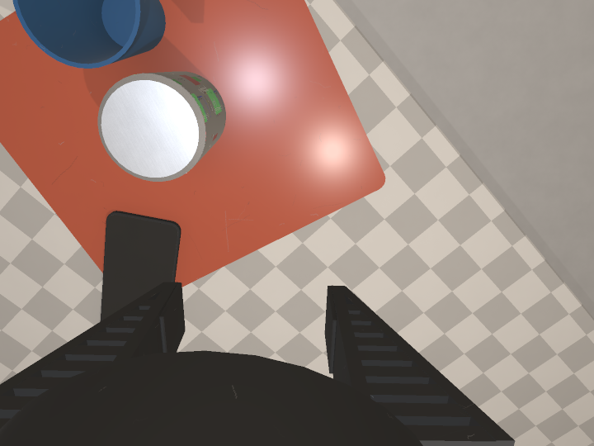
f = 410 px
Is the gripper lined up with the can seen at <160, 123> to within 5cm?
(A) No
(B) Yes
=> A
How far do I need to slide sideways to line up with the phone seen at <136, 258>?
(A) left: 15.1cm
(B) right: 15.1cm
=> A
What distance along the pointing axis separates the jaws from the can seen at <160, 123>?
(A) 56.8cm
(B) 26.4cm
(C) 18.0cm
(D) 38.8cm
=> C
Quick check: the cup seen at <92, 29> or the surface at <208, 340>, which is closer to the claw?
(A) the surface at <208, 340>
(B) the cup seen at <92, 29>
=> B
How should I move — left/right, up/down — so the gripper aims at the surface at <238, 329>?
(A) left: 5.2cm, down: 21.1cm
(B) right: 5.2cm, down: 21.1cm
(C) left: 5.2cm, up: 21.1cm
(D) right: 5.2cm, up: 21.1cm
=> A
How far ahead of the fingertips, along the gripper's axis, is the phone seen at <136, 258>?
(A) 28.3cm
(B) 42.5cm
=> A
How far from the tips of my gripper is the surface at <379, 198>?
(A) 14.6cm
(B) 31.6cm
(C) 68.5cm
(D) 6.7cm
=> B
